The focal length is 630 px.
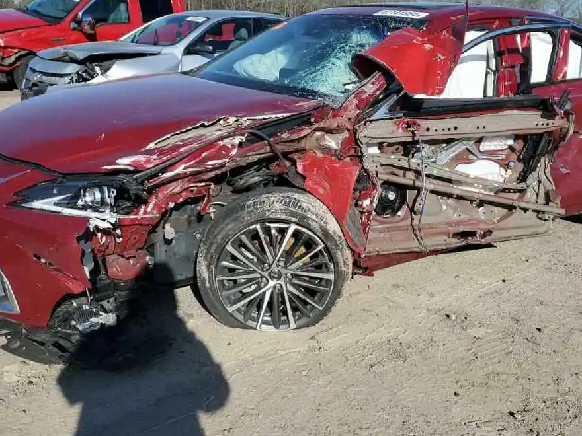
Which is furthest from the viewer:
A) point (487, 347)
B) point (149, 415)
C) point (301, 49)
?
point (301, 49)

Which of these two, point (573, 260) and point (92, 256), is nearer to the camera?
point (92, 256)

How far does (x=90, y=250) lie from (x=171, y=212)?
50 cm

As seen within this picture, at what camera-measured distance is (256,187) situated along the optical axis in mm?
3512

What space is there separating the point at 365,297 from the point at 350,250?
51cm

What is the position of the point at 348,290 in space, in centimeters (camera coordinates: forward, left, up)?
(408, -37, -46)

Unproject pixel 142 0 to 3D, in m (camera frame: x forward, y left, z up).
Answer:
(11.46, 2.72, 3.99)

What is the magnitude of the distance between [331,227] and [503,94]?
1.80m

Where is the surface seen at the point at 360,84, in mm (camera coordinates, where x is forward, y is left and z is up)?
(3685, -409, 792)

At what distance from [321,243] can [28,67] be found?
6761 mm

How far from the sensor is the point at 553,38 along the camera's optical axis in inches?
179

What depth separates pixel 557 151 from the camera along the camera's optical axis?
441cm

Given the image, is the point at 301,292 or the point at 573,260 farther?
the point at 573,260

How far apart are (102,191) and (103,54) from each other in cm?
551

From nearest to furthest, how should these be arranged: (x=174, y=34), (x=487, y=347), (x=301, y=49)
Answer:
(x=487, y=347), (x=301, y=49), (x=174, y=34)

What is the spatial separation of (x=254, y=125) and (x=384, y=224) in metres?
1.09

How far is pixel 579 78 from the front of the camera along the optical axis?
4.67 m

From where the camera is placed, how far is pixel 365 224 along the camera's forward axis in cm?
370

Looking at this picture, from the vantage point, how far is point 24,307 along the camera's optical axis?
9.79 feet

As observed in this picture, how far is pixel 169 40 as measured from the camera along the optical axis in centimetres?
878

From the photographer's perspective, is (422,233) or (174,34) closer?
(422,233)

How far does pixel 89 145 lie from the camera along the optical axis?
10.0 ft

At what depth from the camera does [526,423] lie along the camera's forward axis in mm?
2836
